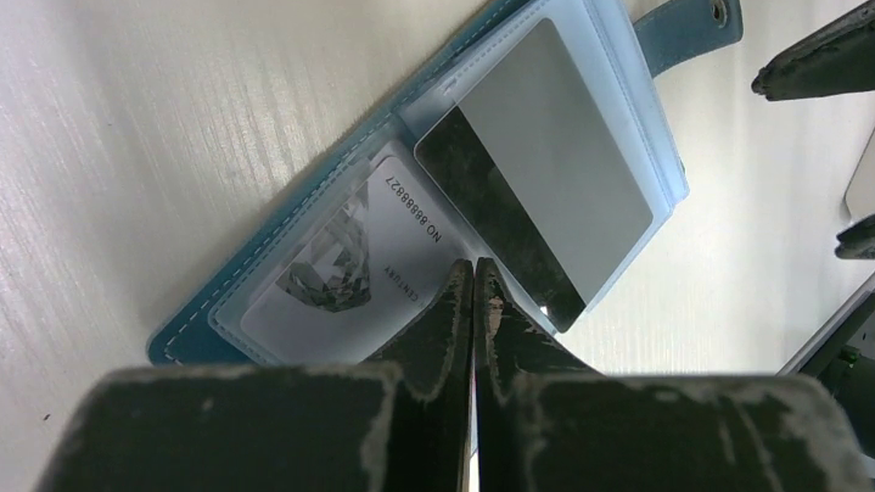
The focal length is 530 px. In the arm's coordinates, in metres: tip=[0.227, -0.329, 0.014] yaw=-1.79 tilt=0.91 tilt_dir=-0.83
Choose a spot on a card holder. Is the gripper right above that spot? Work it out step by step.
Card holder: pixel (298, 261)
Going straight down, the gripper lands at: (455, 263)
Offset right in the image: about -0.049 m
Offset up in the image: about 0.012 m
Image right, in the arm's axes = (cos(yaw), sin(yaw)) = (cos(-1.79), sin(-1.79)) = (-0.217, -0.976)
Image up, in the arm's axes = (-sin(yaw), cos(yaw)) = (0.976, -0.217)
Move = offset right * image right + offset up * image up = -0.049 * (-0.217, -0.976) + 0.012 * (0.976, -0.217) = (0.022, 0.045) m
Goal = tip + move = (0.227, -0.329) + (0.022, 0.045) = (0.249, -0.284) m
Distance to move = sqrt(0.022^2 + 0.045^2) = 0.050 m
Lined up (within 0.02 m)? 0.050 >= 0.02, so no
